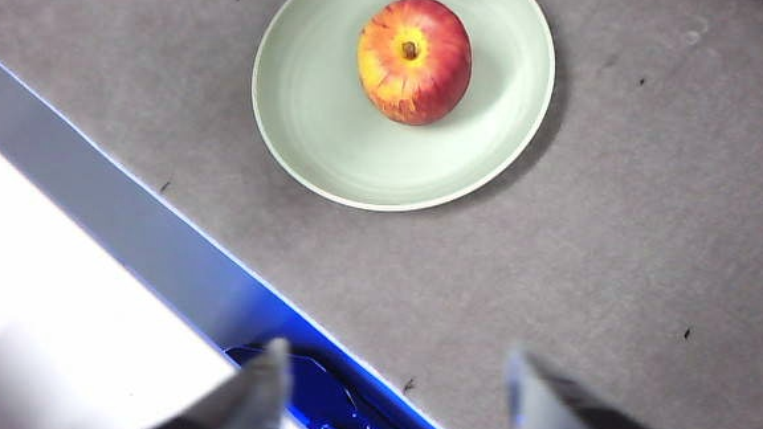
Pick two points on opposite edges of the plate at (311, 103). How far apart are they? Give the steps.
True size ≈ 20.0 cm
Edge pixels: (252, 77), (554, 77)
Size in the image = 554 - 252 = 302 px
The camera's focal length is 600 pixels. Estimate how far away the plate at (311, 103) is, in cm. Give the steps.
Distance = focal length * true size / size in the image = 600 * 20.0 / 302 = 39.7 cm
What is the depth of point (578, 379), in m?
0.343
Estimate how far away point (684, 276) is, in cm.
35.2
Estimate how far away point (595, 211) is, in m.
0.372
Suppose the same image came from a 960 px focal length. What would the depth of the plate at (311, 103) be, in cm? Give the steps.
Distance = focal length * true size / size in the image = 960 * 20.0 / 302 = 63.6 cm
